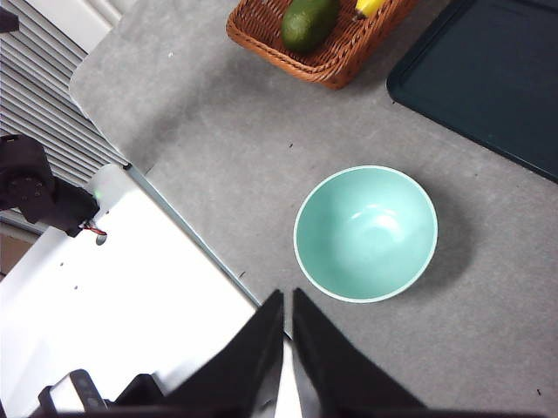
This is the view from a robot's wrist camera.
Relative to the gripper, the bowl at 366,233 is on the right.
